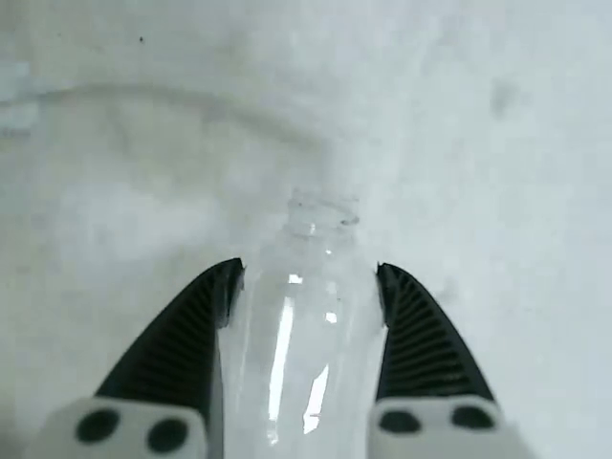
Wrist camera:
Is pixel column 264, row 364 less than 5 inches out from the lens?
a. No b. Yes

a

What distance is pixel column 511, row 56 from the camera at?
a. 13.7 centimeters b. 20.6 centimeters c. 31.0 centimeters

a

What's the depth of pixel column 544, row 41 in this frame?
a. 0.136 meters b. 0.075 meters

a

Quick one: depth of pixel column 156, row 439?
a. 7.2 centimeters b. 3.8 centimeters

a

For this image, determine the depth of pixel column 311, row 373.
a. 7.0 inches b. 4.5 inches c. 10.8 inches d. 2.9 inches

a

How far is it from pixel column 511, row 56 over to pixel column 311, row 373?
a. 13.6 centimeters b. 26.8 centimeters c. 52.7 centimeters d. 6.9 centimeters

a

